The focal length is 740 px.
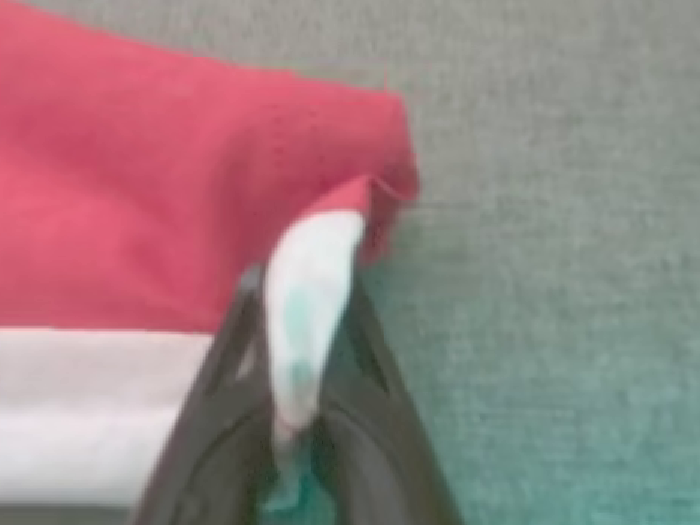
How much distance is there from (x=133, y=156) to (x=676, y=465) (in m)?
0.083

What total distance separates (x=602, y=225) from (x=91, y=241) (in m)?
0.074

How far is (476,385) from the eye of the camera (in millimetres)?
97

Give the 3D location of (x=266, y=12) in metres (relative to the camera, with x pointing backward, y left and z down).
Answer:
(-0.142, 0.016, -0.049)

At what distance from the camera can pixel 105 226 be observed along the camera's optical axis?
10.8 centimetres

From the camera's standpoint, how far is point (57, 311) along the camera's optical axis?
10.5 centimetres

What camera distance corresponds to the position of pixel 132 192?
0.360 ft

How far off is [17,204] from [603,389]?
89 mm

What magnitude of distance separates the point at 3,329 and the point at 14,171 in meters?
0.028

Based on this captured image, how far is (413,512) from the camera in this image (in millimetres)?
64

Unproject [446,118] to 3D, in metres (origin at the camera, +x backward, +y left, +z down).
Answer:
(-0.121, -0.016, -0.023)

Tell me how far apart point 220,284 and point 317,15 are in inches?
2.54

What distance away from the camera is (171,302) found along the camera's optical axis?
102 mm

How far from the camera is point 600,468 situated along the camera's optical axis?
0.296 feet

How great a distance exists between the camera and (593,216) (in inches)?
4.25

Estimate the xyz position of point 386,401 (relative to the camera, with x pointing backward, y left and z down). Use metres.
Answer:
(-0.074, -0.003, 0.014)

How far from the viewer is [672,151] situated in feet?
0.368

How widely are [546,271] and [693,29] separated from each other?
5.5 centimetres
